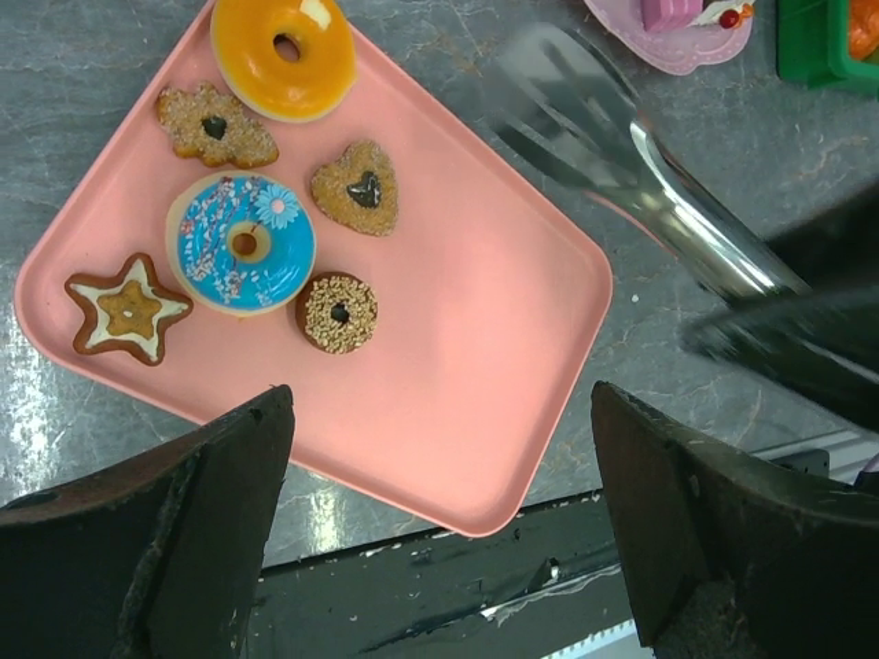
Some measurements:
Q1. Which direction in the picture, right or left, would the star cookie near column 129, row 309 travel if it were pushed directly away from the gripper?
A1. left

Q2. With y growing downward, would a filter keeping objects whose y is greater than the y of the brown cookie near column 352, row 188 keep the star cookie near column 129, row 309?
A2. yes

Q3. Suppose the image is rotated 180 degrees. Which of the brown cookie near column 352, row 188 or the sesame donut near column 337, row 308 would end up nearer the top edge?
A3. the sesame donut

Q4. To move the orange donut near column 300, row 89 farther from the middle of the picture, which way would it have to go, left or right?
A4. left

Q5. Seen from in front of a backlit sign showing this photo, does the star cookie near column 129, row 309 appear to the right or left of the brown cookie near column 352, row 188?
A5. left

Q6. What sign is the orange donut near column 300, row 89's horizontal offset from centre if rightward counts as positive, positive or negative?
A6. negative

